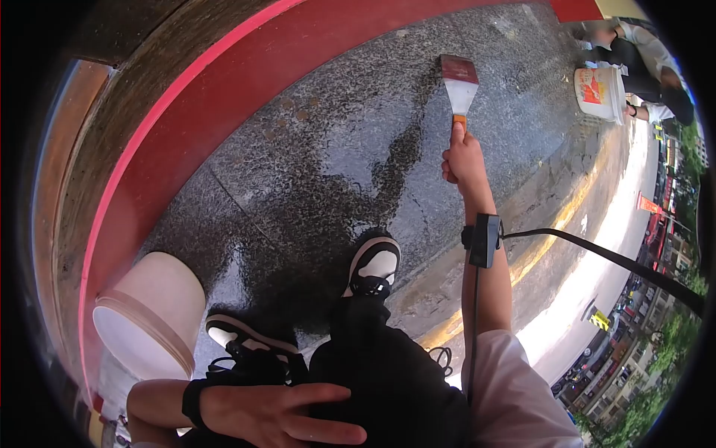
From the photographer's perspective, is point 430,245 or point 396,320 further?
point 396,320

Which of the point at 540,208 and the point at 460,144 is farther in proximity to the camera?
the point at 540,208

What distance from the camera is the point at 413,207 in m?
0.48

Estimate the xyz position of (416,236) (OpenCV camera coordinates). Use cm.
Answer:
(11.6, 2.5, 51.5)

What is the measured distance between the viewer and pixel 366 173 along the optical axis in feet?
1.41

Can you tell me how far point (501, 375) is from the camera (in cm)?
16.5

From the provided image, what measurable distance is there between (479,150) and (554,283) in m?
1.39

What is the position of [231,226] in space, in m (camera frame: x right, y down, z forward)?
(-0.263, 0.003, 0.394)

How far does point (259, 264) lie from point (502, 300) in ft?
1.47

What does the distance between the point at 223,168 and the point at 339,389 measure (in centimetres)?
39.4

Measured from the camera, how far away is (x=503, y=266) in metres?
0.28

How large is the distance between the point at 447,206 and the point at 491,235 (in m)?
0.27

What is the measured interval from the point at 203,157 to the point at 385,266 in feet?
1.35

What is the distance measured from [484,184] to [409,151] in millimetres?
184

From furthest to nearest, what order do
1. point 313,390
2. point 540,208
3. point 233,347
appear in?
point 540,208, point 233,347, point 313,390

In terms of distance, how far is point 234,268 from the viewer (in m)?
0.42

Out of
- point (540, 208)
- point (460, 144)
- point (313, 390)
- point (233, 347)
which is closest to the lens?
point (313, 390)

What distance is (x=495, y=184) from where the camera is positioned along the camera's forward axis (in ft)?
1.71

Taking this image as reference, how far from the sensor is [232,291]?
1.449 ft

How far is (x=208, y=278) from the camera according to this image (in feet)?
1.36

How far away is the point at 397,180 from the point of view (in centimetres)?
45.2

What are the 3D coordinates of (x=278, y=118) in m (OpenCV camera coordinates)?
(-0.151, -0.186, 0.347)
